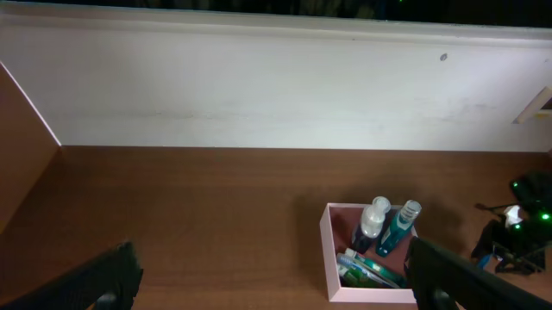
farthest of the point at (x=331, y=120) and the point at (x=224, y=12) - the point at (x=331, y=120)
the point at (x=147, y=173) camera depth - 31 inches
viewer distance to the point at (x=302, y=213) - 29 inches
